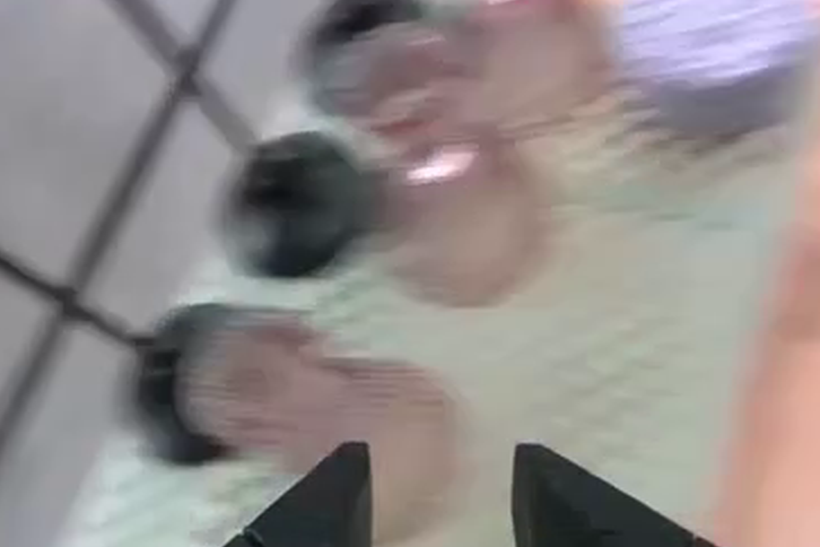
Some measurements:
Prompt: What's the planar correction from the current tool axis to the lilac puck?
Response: right by 9.9 cm and up by 7.2 cm

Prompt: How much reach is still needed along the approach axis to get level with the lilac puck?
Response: 15.8 cm

